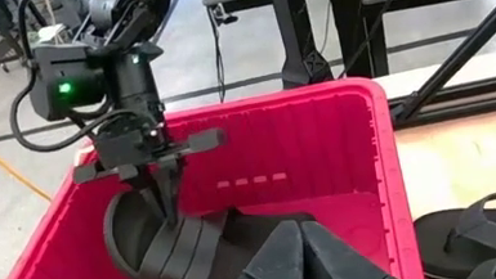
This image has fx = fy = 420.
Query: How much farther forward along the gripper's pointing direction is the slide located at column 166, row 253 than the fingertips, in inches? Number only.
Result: 13.3
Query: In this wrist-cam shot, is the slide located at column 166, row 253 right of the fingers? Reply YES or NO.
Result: NO
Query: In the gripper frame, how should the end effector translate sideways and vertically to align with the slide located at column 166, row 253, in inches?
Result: left by 4.9, down by 8.6
